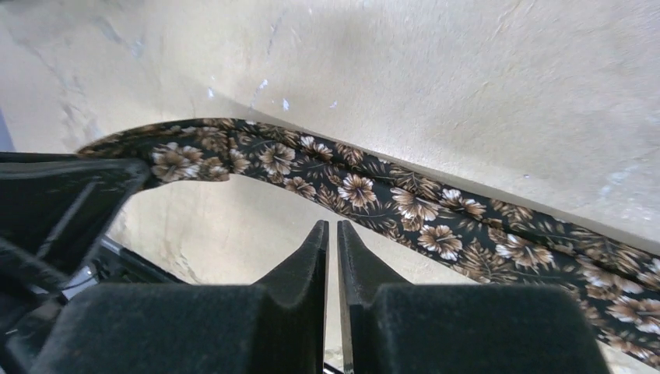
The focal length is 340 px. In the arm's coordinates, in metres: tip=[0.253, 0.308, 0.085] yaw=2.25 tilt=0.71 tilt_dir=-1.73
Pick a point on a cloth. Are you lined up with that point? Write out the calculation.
Cloth: pixel (500, 241)
Going straight down, the gripper lands at: (390, 180)
Gap right in the image ≈ 0.066 m
Gap up in the image ≈ -0.022 m
Image right, in the arm's axes = (cos(yaw), sin(yaw)) = (cos(2.25), sin(2.25)) = (-0.628, 0.778)
Image up, in the arm's axes = (-sin(yaw), cos(yaw)) = (-0.778, -0.628)
Move = gap right · image right + gap up · image up = 0.066 · (-0.628, 0.778) + (-0.022) · (-0.778, -0.628) = (-0.024, 0.065) m
Goal = tip + move = (0.253, 0.308) + (-0.024, 0.065) = (0.229, 0.373) m
Length of the move = √((-0.024)² + 0.065²) = 0.069 m
Lined up (within 0.02 m)? 0.069 ≥ 0.02, so no
